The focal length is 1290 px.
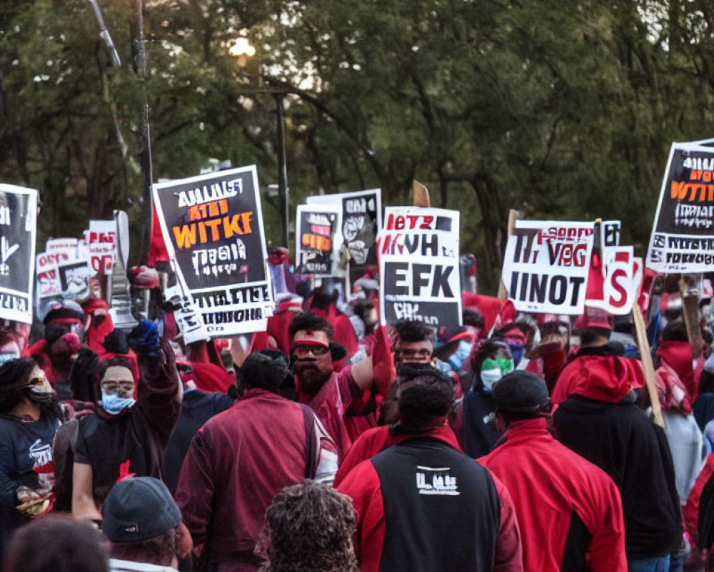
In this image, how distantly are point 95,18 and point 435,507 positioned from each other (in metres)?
23.1

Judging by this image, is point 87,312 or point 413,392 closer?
point 413,392

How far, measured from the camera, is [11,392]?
6426 millimetres

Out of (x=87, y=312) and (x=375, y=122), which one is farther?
(x=375, y=122)

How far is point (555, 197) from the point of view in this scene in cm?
2639

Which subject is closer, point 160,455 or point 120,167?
point 160,455

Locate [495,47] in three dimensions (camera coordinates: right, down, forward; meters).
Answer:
(2.79, -4.81, 25.97)

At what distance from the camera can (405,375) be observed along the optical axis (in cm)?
552

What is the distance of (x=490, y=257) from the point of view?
2747cm

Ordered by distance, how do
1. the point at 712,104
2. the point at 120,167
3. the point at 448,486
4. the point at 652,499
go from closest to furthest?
the point at 448,486 → the point at 652,499 → the point at 712,104 → the point at 120,167

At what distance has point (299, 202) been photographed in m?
31.0

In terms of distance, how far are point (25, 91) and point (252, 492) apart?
77.4 feet

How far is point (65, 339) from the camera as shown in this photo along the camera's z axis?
33.9 ft

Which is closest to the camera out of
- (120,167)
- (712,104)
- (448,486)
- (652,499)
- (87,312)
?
(448,486)

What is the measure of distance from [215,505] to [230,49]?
22.7m

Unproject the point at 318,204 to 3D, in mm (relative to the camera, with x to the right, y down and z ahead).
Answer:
(-503, -1057, 16625)

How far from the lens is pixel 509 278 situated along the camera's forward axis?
1074 cm

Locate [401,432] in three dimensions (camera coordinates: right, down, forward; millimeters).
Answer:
(163, 537, 4707)

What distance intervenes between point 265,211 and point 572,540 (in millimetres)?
27628

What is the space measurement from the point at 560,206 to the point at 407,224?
17110 mm

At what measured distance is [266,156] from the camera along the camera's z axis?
30.5 m

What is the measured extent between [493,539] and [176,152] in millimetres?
24524

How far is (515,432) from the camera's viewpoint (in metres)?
5.31
